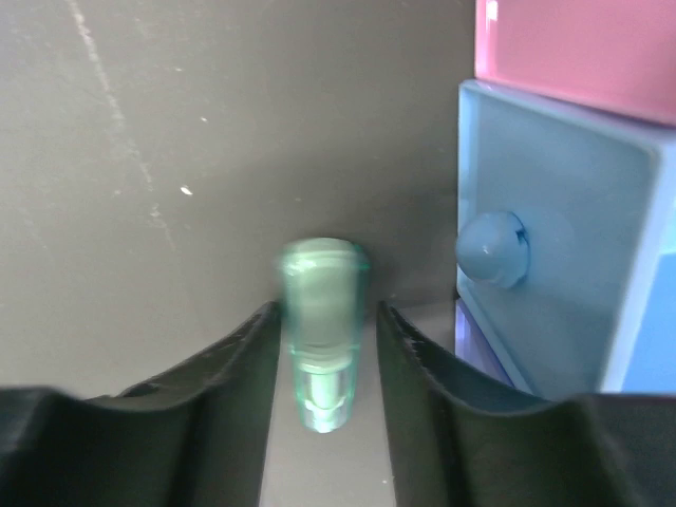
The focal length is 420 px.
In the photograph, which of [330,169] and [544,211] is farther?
[330,169]

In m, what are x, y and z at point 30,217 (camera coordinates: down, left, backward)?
(-0.012, 0.095, -0.126)

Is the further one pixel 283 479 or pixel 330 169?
pixel 283 479

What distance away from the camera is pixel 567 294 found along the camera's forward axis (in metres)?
0.08

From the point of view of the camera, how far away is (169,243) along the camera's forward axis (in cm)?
13.5

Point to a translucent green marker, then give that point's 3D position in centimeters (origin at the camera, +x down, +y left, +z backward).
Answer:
(322, 279), at (0.7, 0.5, -13.4)

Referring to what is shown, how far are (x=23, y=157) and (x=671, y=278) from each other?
210 millimetres

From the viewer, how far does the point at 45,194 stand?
0.12 meters

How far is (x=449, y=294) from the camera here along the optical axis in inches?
6.08

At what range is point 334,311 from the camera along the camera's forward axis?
14.0cm

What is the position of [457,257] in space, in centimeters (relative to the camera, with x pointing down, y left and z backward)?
(0.0, -3.1, -10.8)

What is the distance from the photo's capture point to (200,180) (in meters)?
0.13

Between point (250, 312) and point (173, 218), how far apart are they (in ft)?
0.14

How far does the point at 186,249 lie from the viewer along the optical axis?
0.14 metres

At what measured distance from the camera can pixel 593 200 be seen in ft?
0.23

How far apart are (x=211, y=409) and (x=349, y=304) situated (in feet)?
0.26

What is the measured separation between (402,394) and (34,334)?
134 mm

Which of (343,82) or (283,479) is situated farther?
(283,479)
